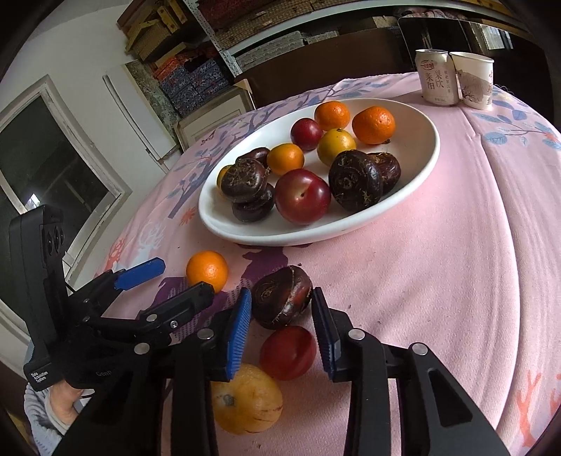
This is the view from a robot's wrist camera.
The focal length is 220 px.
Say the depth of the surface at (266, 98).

Depth: 101.6 centimeters.

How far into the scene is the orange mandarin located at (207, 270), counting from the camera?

15.8 centimeters, roughly.

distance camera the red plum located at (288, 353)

Looks like 9.7 centimeters.

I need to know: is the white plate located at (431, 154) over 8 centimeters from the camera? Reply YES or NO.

YES

